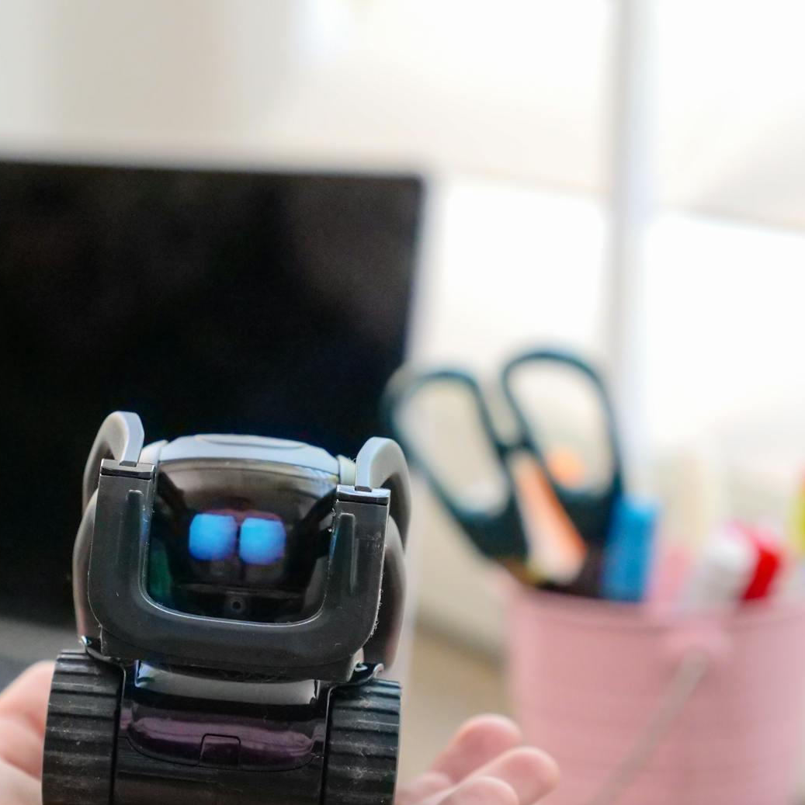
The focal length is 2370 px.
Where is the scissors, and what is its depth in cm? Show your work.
Pixel: (506, 510)
Endpoints: (411, 367), (602, 549)
Apparent size = sqrt((602 - 411)**2 + (549 - 367)**2) = 264 px
Actual size ~ 9.0 cm
Distance from the camera = focal length * actual size / apparent size = 2370 * 9.0 / 264 = 80.8 cm
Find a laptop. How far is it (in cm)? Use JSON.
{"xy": [10, 453], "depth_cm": 100.2}
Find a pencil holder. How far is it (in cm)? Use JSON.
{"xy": [666, 762], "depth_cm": 79.4}
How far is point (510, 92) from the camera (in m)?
1.043
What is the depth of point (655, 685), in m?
0.789
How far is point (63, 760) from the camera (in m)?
0.623
